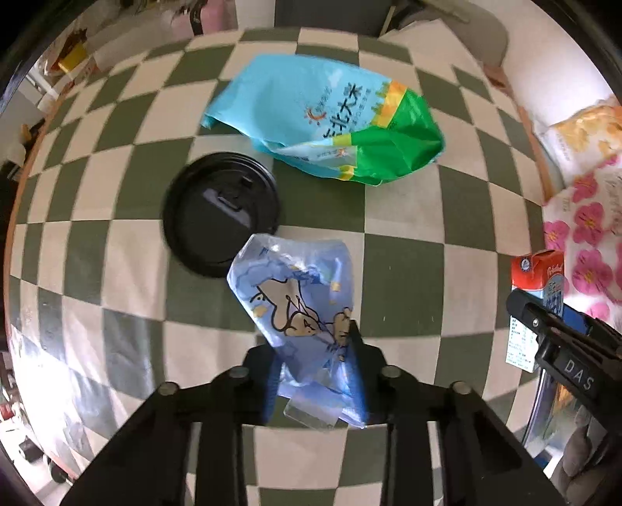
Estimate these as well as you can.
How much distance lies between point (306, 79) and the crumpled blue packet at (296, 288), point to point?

Roughly 17.9 centimeters.

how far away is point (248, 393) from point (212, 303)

Roughly 12.1 centimeters.

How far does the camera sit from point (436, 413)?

Roughly 6.3 centimeters.

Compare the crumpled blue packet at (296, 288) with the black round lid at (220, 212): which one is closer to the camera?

The crumpled blue packet.

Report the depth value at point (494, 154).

Roughly 22.4 centimeters.

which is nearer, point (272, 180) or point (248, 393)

Point (248, 393).

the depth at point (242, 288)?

Roughly 9.9 centimeters.

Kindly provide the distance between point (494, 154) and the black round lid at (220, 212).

Roughly 33.7 centimeters.

